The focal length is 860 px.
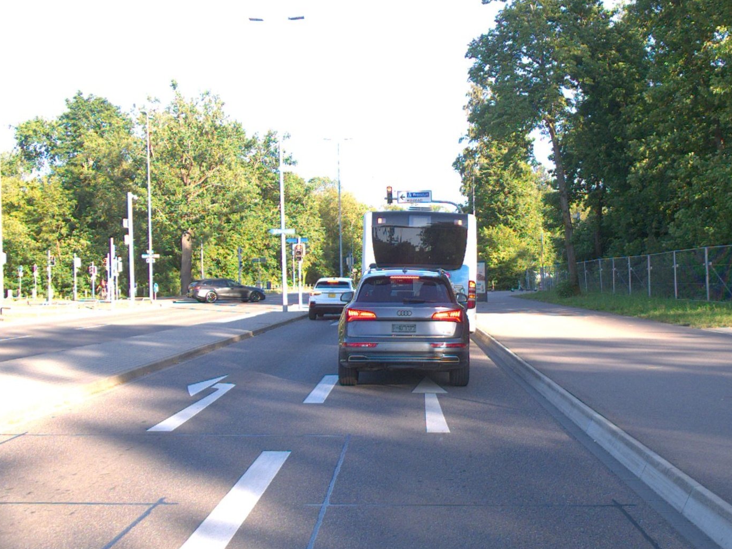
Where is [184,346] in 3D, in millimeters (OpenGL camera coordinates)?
(-3610, -1377, -17380)

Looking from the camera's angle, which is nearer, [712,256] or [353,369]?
[353,369]

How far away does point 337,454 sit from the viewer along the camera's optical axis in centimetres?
750

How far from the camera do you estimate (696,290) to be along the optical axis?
3286 centimetres

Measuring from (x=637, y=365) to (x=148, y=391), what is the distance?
6.94m

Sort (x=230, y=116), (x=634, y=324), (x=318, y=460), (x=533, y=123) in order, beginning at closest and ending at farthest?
(x=318, y=460) < (x=634, y=324) < (x=533, y=123) < (x=230, y=116)

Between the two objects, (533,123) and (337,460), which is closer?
(337,460)

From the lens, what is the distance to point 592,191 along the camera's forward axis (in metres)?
52.2

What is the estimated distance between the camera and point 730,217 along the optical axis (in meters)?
29.8

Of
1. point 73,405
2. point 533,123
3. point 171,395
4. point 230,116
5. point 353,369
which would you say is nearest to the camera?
point 73,405

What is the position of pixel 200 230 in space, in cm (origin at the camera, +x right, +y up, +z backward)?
(-1419, 362, -7496)

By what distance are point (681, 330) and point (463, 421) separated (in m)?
11.6

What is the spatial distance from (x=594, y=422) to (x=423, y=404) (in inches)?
96.7

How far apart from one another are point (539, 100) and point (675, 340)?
33.2m

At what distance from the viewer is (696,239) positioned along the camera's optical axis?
3345cm

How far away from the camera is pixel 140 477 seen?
669cm

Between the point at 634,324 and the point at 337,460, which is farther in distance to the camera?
the point at 634,324

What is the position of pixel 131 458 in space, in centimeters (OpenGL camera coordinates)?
(-195, -146, -731)

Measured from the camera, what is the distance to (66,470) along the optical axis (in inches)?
271

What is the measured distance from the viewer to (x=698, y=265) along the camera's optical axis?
106 ft

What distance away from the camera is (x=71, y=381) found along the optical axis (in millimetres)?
11883

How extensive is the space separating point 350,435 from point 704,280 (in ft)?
91.9

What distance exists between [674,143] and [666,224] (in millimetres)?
7937
